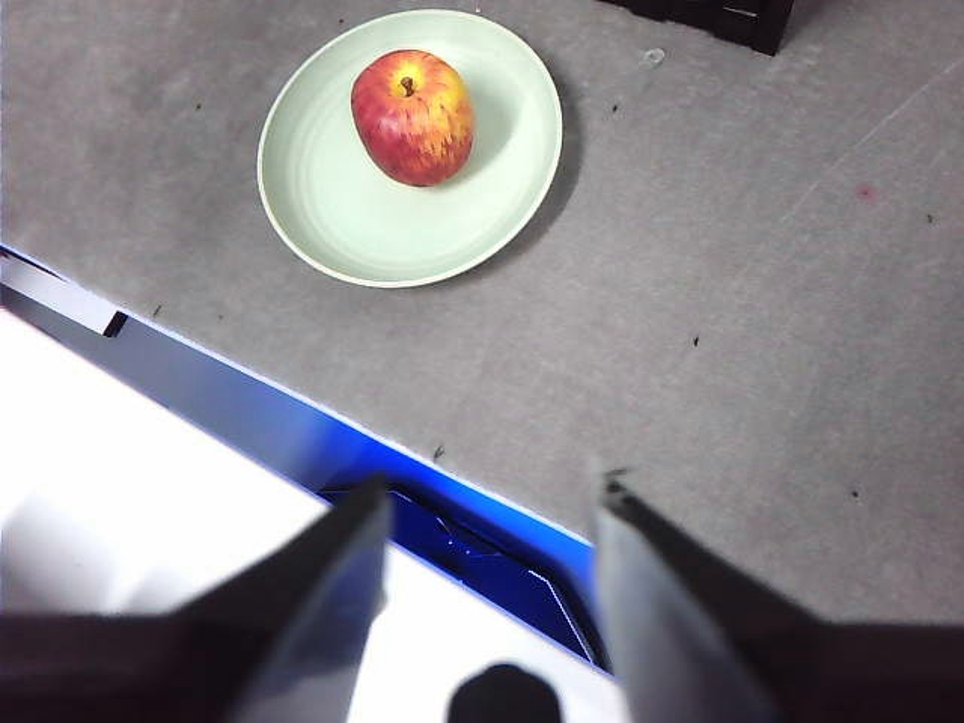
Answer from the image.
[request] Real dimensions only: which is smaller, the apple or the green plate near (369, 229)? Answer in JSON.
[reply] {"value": "apple"}
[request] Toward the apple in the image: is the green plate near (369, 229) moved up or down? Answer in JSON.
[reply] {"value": "up"}
